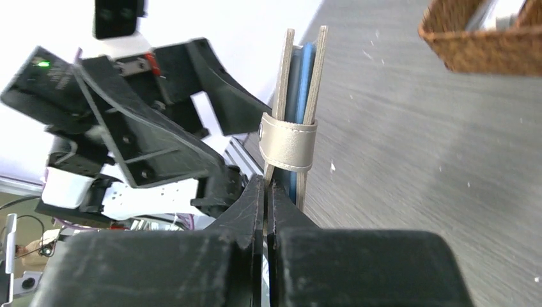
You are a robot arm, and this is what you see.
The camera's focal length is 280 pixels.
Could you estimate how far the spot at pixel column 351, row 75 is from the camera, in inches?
About 19.5 inches from the camera.

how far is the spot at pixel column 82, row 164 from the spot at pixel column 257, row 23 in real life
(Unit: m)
It's about 0.529 metres.

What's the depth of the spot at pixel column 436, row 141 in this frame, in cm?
Around 33.3 centimetres.

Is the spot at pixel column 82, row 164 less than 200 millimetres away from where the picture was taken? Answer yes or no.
no

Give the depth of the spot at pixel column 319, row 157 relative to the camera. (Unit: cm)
About 48.8 centimetres from the camera.

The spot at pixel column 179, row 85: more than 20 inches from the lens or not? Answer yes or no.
no

